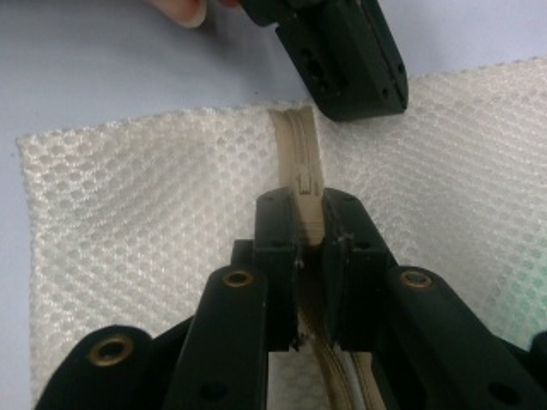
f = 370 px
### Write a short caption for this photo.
Robot gripper on a mesh bag's zipper

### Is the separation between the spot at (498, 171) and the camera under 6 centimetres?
no

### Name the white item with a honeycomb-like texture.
A mesh bag

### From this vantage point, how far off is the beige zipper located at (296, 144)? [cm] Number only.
11.0

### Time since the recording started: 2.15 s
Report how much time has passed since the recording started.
2.15 s have passed since the recording started.

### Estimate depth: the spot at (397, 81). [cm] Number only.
10.9

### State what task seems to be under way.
A gripper is pulling the zipper on a white mesh bag.

